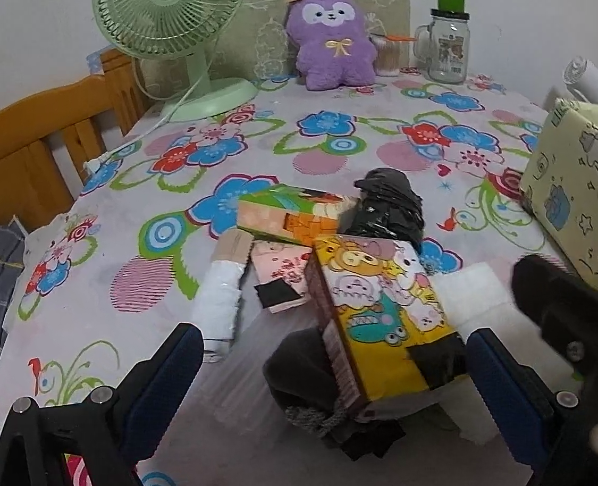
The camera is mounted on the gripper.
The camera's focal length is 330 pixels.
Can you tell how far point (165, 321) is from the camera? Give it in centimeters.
19.7 cm
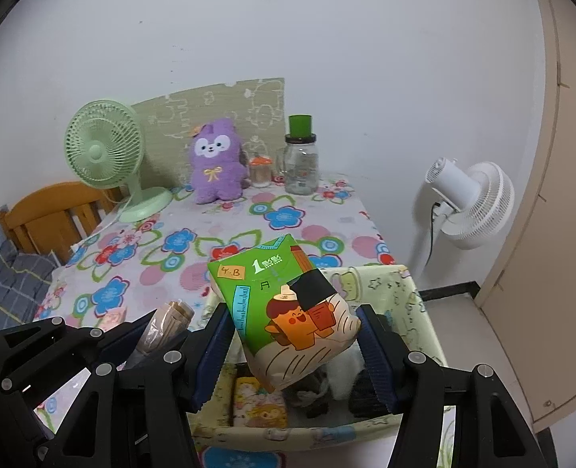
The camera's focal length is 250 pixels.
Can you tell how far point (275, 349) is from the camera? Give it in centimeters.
9.2 cm
